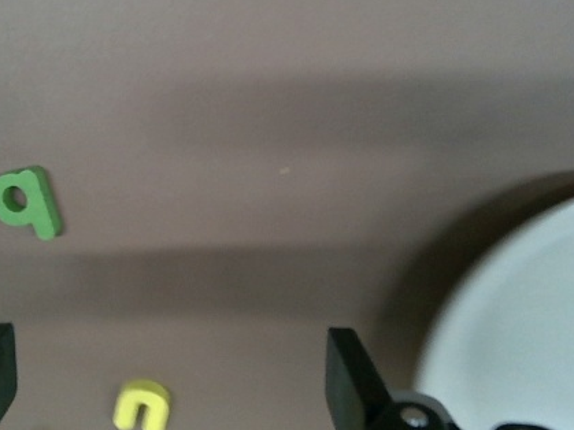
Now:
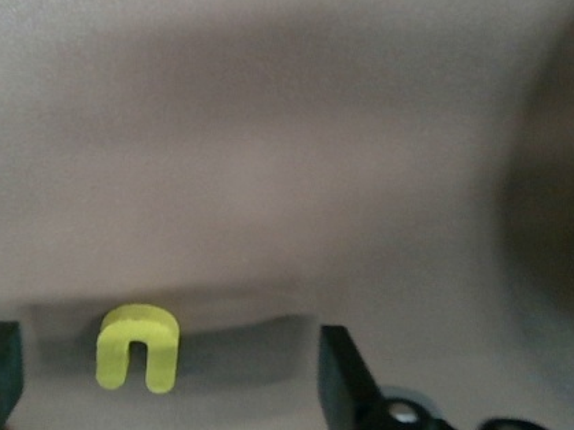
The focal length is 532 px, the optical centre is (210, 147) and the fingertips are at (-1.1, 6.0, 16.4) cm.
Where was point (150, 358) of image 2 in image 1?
[150, 415]
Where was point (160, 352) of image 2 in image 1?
[157, 413]
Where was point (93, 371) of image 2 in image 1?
[113, 417]
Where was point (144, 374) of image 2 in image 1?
[145, 425]
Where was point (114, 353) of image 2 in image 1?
[128, 409]
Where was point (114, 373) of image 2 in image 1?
[126, 421]
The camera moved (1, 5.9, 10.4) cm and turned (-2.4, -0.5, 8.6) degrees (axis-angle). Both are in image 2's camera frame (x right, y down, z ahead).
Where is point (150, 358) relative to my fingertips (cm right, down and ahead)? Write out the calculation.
Same point in image 1: (150, 415)
Lens distortion: small
Corrected for the turn = (150, 415) rotated by (2.4, 0.5, -8.6) degrees = (194, 393)
Shift in x = 194 − 150 = 44 px
Pixels from centre = 194 − 210 = -16 px
Depth = (focal length × move right − pixels from centre × move ahead) / shift = (532 × 1 − (-16) × 10.4) / 44 = (532 − (-166.4)) / 44 = 698.4 / 44 = 15.9 cm
Right of the camera = (x − centre x) × depth / focal length = (150 − 210) × 15.9 / 532 = -1.8 cm
Down from the camera = (y − centre y) × depth / focal length = (358 − 147) × 15.9 / 532 = 6.3 cm
From the fingertips = (right, down, depth) − fingertips = (-1.8, 6.3, 15.9) − (-1.1, 6.0, 16.4) = (-0.7, 0.3, -0.5) cm
If I closed now, would that point be between the fingertips? yes
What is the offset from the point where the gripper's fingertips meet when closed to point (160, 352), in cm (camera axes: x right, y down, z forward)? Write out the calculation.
Same point in image 1: (157, 413)
Lens distortion: small
Corrected for the turn = (157, 413) rotated by (2.4, 0.5, -8.6) degrees = (201, 390)
Shift in x = 201 − 160 = 41 px
Pixels from centre = 201 − 210 = -9 px
Depth = (focal length × move right − pixels from centre × move ahead) / shift = (532 × 1 − (-9) × 10.4) / 41 = (532 − (-93.6)) / 41 = 625.6 / 41 = 15.3 cm
Right of the camera = (x − centre x) × depth / focal length = (160 − 210) × 15.3 / 532 = -1.4 cm
Down from the camera = (y − centre y) × depth / focal length = (352 − 147) × 15.3 / 532 = 5.9 cm
From the fingertips = (right, down, depth) − fingertips = (-1.4, 5.9, 15.3) − (-1.1, 6.0, 16.4) = (-0.3, -0.1, -1.1) cm
If I closed now, would that point be between the fingertips? yes
